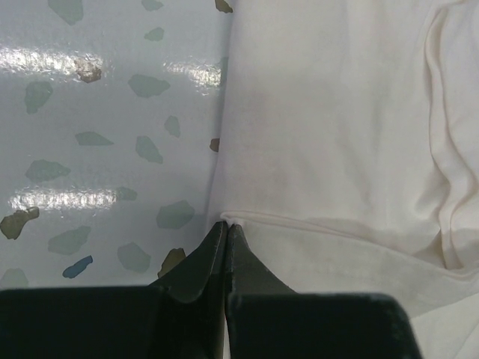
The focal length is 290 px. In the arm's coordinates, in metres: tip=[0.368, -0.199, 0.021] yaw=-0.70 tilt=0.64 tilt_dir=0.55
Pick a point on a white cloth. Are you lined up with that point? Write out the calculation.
White cloth: at (346, 176)
Spot straight below the gripper: (226, 226)
Gap right in the picture: about 0.066 m
Gap up in the picture: about 0.024 m
Picture right, in the arm's axes = (cos(yaw), sin(yaw)) = (cos(-0.70), sin(-0.70)) = (0.765, -0.644)
Picture up, in the arm's axes = (-sin(yaw), cos(yaw)) = (0.644, 0.765)
Move = gap right * picture right + gap up * picture up = 0.066 * (0.765, -0.644) + 0.024 * (0.644, 0.765) = (0.066, -0.024) m
Goal = tip + move = (0.368, -0.199) + (0.066, -0.024) = (0.434, -0.223) m
Distance to move = sqrt(0.066^2 + (-0.024)^2) = 0.070 m
Lined up (within 0.02 m)? 0.070 >= 0.02, so no
